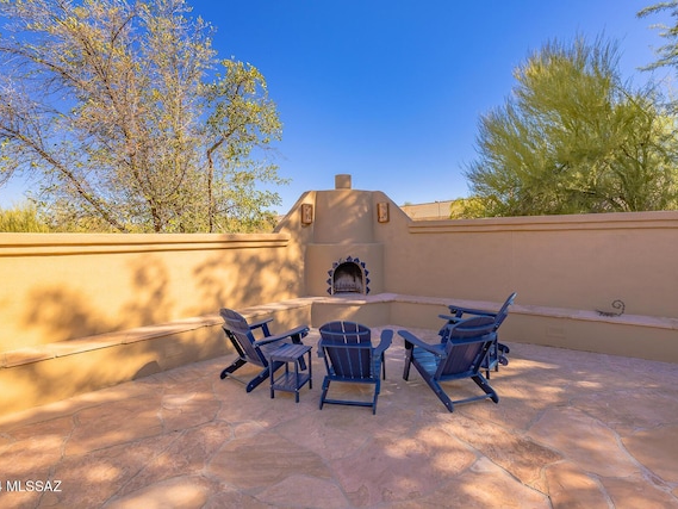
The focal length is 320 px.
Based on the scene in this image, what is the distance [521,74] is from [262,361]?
10.4m

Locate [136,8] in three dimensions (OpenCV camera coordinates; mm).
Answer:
(-5896, -7139, 9410)

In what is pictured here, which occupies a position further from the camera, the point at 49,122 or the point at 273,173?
the point at 273,173

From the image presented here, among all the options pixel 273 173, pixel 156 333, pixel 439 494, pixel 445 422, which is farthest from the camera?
pixel 273 173

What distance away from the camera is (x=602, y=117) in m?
8.03

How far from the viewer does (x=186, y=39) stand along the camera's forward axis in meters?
10.5

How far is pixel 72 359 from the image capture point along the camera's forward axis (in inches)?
178

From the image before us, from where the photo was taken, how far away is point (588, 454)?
317 cm

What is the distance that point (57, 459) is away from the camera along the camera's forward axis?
321 cm

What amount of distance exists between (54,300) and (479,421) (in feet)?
20.1

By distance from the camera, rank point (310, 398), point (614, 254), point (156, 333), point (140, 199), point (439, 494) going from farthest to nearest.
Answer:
point (140, 199)
point (614, 254)
point (156, 333)
point (310, 398)
point (439, 494)

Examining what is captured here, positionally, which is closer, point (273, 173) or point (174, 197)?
point (174, 197)

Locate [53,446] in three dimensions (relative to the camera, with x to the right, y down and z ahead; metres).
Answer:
(-3.04, 2.04, 3.44)

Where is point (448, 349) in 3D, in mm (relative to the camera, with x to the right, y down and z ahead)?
(1396, 1216, 4115)

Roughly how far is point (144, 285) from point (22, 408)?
2242mm

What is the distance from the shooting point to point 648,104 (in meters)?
7.80

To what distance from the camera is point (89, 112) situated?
346 inches

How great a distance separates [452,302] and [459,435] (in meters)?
4.53

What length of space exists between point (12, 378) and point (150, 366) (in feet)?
5.28

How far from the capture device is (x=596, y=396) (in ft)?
14.4

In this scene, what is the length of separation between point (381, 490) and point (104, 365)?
14.4 ft

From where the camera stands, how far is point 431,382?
4259mm

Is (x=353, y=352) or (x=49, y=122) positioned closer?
(x=353, y=352)
